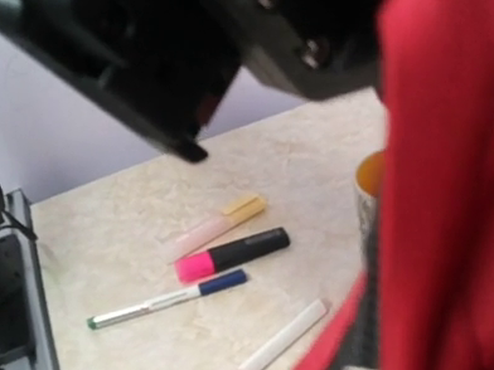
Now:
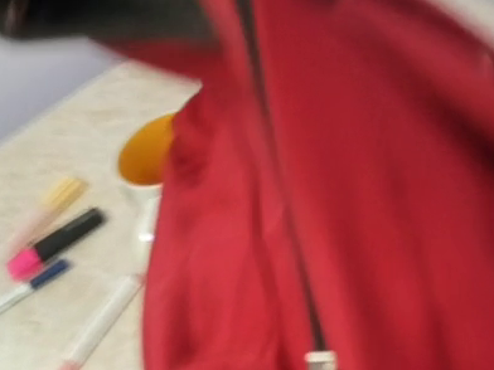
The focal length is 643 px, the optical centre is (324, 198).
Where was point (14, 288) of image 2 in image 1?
[179, 288]
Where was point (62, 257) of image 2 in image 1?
[238, 268]
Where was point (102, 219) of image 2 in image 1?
[288, 241]
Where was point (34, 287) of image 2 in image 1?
[202, 292]
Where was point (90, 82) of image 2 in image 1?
[269, 114]
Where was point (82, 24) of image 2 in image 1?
moved
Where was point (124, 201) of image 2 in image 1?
[309, 229]
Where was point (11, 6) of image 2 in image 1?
moved
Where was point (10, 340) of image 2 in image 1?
[168, 339]
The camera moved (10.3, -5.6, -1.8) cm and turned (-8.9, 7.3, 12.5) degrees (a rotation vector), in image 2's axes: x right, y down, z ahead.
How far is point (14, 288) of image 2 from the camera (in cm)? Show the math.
Same point in image 1: (179, 288)
Lens distortion: too large to triangulate
Depth ≈ 56.3 cm
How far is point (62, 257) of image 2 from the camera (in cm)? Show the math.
Same point in image 1: (238, 268)
Lens distortion: too large to triangulate
Depth ≈ 57.7 cm
